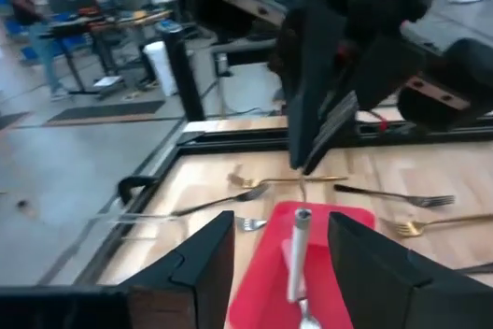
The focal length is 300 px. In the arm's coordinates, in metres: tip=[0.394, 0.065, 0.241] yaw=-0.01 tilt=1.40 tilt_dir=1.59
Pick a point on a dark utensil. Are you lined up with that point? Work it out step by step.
Dark utensil: at (253, 194)
Where the gripper would land if lowered vertically: below the picture
Error right in the picture ~ -0.047 m
Error up in the picture ~ 0.357 m
Picture right, in the arm's axes = (cos(yaw), sin(yaw)) = (cos(-0.01), sin(-0.01)) = (1.000, -0.010)
Picture up, in the arm's axes = (-sin(yaw), cos(yaw)) = (0.010, 1.000)
Move = error right * picture right + error up * picture up = -0.047 * (1.000, -0.010) + 0.357 * (0.010, 1.000) = (-0.043, 0.357) m
Goal = tip + move = (0.394, 0.065) + (-0.043, 0.357) = (0.351, 0.422) m
Distance to move = sqrt((-0.043)**2 + 0.357**2) = 0.360 m
Lined up (within 0.02 m)? 0.360 >= 0.02, so no
